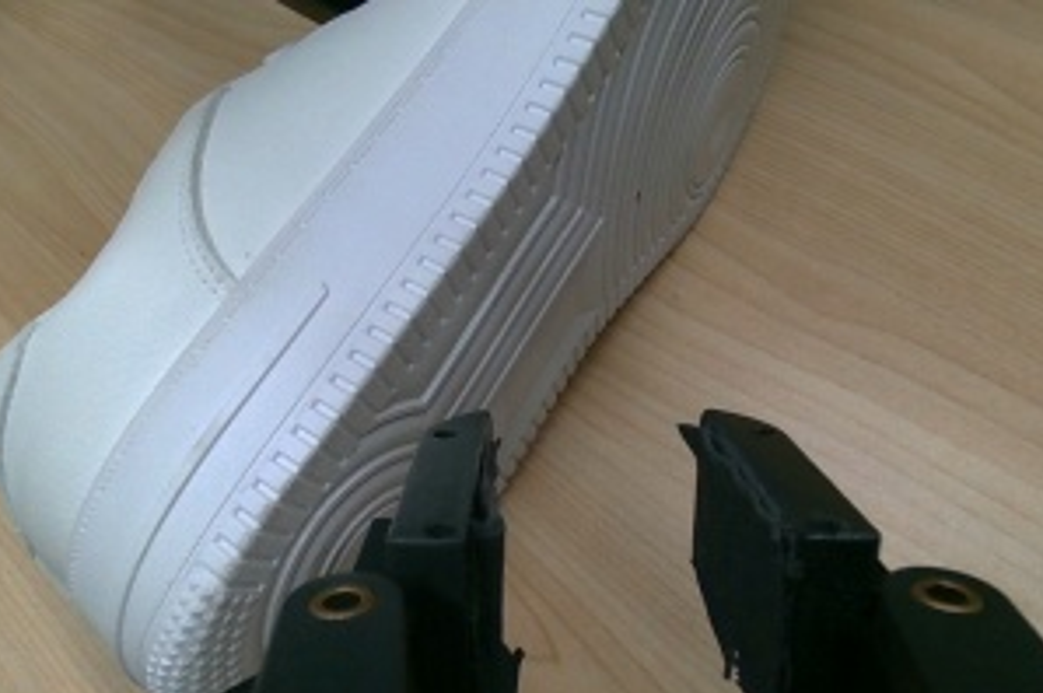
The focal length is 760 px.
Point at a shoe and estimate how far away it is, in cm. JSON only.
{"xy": [421, 197], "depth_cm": 13.8}
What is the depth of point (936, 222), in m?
0.226
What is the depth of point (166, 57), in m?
0.314
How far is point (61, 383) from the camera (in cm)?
14.4
